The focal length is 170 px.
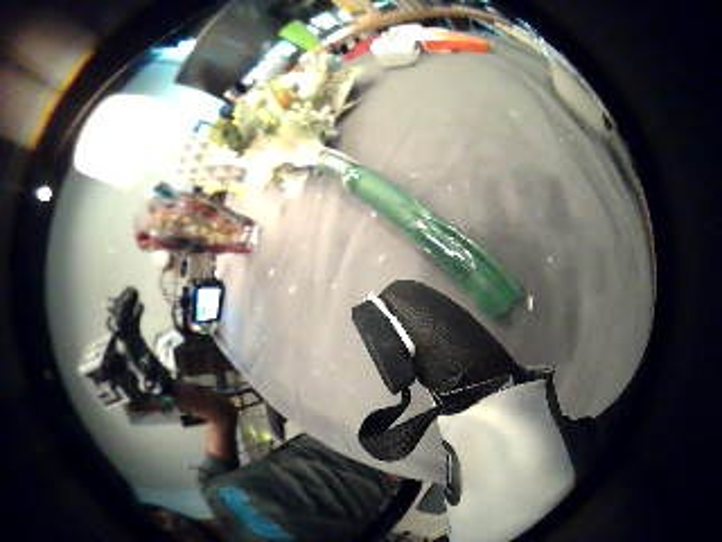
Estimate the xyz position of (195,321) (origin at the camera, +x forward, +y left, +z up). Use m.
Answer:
(0.388, 0.442, -0.112)

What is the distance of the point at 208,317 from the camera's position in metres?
0.42

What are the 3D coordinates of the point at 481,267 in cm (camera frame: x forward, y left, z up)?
(8.7, -7.8, 0.9)

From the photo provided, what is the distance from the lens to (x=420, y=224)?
0.11m

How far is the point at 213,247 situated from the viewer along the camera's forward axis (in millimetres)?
258

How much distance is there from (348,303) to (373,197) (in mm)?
96

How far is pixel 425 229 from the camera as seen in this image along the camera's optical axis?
0.350 ft

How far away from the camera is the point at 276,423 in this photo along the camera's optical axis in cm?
44.3

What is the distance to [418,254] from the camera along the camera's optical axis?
0.13 m

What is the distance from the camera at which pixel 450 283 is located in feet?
0.38

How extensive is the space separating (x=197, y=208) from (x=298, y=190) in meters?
0.17

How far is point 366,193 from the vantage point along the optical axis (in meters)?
0.13

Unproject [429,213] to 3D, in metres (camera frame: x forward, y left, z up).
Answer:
(0.108, -0.055, 0.048)

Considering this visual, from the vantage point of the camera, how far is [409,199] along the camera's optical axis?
116mm
